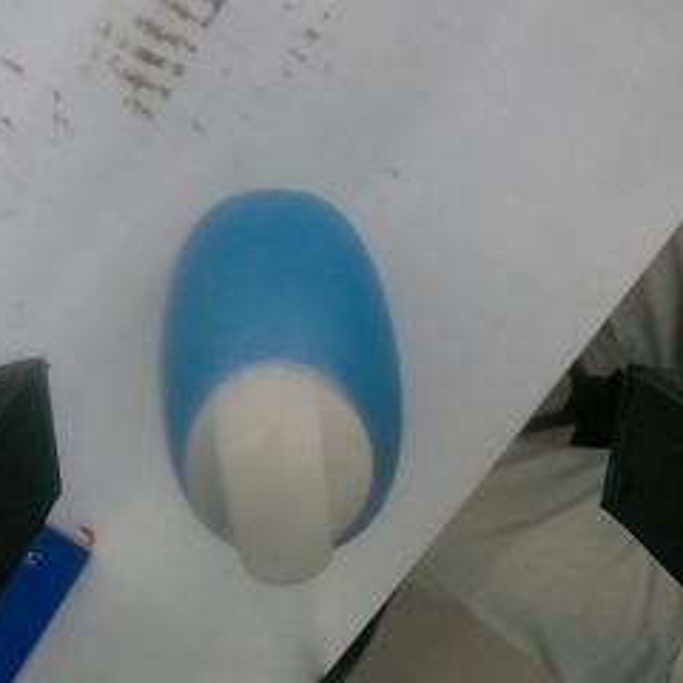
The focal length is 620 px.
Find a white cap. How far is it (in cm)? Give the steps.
Position in the image: (277, 465)
Endpoints: (211, 398), (344, 531)
Size in pixels = √((344 − 211)² + (531 − 398)²) = 188 px
Actual size ≈ 3.2 cm
Depth = focal length × actual size / size in pixels = 620 × 3.2 / 188 = 10.6 cm
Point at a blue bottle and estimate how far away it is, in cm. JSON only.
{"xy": [283, 385], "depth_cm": 10.6}
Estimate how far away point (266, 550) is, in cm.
9.9
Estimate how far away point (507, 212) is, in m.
0.278
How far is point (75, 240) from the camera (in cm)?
28.7
